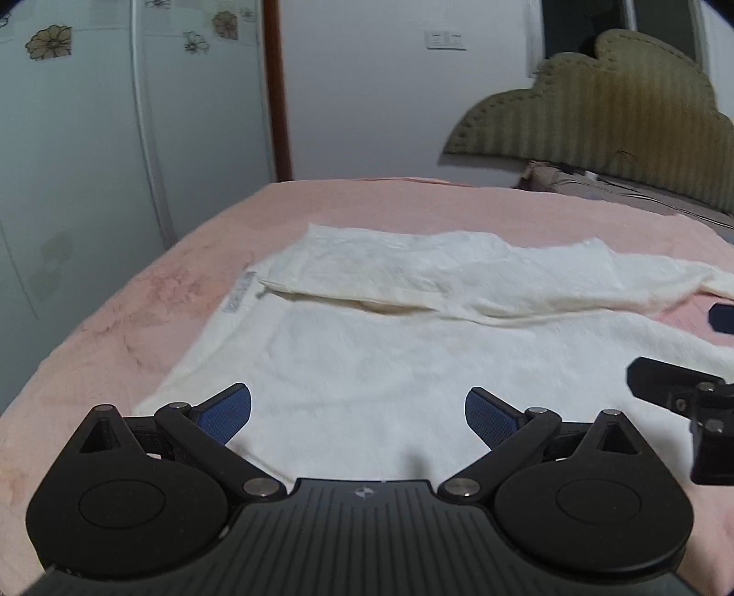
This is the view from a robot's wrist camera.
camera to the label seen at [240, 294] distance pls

approx. 0.311 meters

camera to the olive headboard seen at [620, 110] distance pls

approx. 0.964 meters

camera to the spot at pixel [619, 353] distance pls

approx. 0.228 meters

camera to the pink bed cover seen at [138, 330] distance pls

approx. 0.277 meters

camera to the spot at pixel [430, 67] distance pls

approx. 1.153 meters

